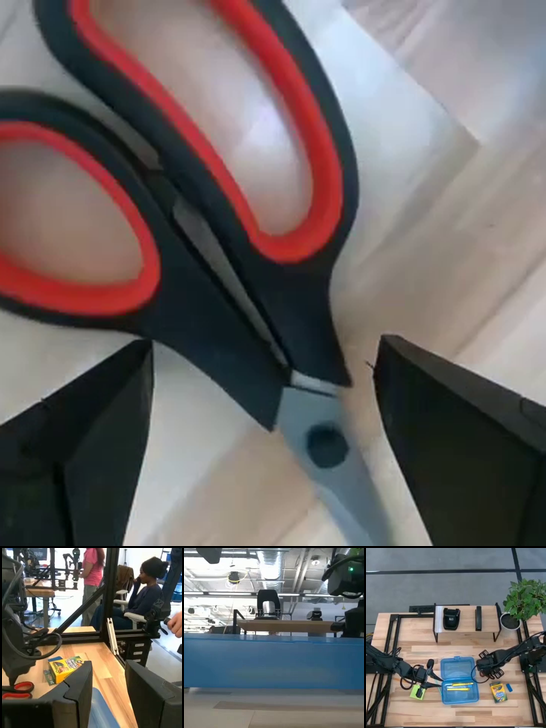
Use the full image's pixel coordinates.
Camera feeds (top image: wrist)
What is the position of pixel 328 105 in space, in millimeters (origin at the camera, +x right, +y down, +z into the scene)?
(10, -32, 94)

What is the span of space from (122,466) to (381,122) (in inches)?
3.41

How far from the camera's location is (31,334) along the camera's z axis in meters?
0.10

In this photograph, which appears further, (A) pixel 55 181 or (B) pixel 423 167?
(B) pixel 423 167

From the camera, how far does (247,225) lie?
0.10 metres

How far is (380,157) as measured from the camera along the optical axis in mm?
110

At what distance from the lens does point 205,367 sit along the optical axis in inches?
4.19

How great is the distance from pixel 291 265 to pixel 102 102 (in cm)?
4.8

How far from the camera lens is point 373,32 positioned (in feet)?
0.32

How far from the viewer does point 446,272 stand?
128mm

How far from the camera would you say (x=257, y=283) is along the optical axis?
0.10 meters

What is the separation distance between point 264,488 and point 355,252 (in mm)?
74

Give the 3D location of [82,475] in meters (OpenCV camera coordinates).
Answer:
(-0.027, 0.029, 0.067)

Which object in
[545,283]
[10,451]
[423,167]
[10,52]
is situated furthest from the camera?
[545,283]

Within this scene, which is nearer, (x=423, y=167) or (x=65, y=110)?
(x=65, y=110)

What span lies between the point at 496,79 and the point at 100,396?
103 mm

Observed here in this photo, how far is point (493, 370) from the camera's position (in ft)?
0.48
